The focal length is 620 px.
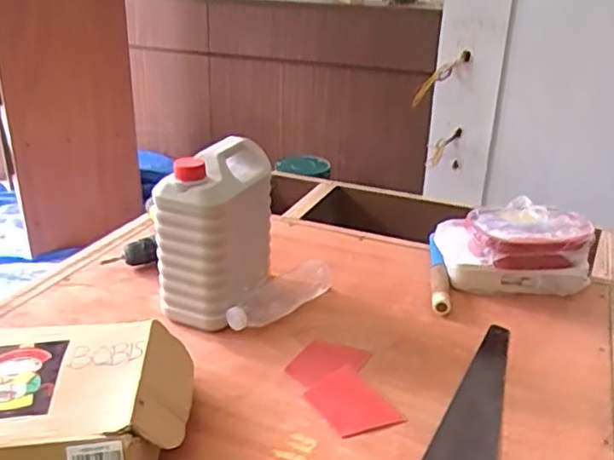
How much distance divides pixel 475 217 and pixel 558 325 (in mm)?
198

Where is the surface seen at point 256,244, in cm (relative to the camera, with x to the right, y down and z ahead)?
(-7.3, 2.1, 89.3)

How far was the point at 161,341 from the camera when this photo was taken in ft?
2.372

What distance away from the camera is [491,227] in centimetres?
92.6

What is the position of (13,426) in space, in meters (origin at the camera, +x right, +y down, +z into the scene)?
(-0.281, 0.188, 0.596)

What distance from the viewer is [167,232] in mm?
828

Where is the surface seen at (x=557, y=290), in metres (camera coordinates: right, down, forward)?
(0.384, 0.094, 0.956)

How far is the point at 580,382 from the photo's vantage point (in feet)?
2.561

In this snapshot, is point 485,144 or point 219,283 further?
point 485,144

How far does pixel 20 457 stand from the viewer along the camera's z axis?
22.54 inches

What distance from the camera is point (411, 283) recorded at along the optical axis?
3.211 feet

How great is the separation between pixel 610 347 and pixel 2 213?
171.6cm

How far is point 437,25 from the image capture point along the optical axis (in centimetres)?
163.5

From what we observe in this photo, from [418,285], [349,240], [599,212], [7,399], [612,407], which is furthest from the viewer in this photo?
[599,212]

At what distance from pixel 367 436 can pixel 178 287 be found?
0.333 m

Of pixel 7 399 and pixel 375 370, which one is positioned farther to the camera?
pixel 375 370

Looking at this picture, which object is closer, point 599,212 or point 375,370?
point 375,370

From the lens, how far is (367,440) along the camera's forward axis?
2.240 ft

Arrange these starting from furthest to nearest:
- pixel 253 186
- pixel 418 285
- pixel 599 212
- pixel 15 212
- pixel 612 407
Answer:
pixel 15 212
pixel 599 212
pixel 418 285
pixel 253 186
pixel 612 407

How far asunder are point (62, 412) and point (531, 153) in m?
1.491

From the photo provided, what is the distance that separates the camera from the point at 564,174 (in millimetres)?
1728

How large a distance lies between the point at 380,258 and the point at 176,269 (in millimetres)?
366

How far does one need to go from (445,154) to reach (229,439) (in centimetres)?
128.6
